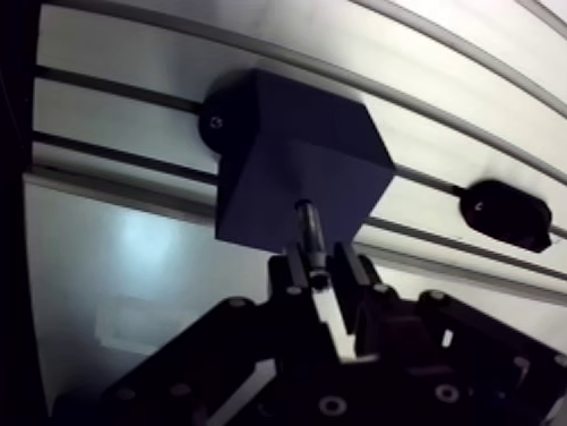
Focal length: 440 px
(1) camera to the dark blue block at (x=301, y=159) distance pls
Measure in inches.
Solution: 8.2 inches
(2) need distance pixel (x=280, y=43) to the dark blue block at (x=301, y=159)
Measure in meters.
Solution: 0.077 meters
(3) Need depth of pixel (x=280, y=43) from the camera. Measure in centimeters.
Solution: 23.5 centimeters
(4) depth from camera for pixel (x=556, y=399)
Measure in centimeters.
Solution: 9.5 centimeters
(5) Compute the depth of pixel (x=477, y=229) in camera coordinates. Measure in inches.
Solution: 13.0 inches
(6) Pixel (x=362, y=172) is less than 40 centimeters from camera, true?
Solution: Yes
